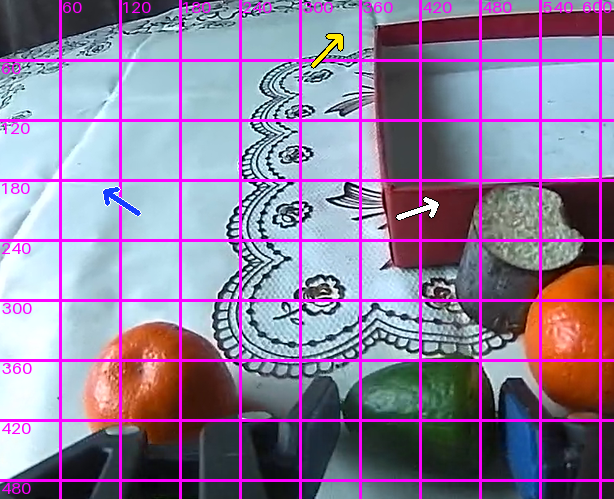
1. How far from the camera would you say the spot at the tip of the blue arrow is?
0.303 m
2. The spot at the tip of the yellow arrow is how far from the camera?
0.431 m
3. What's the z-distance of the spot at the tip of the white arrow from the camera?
0.195 m
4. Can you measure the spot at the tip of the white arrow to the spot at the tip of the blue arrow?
0.183 m
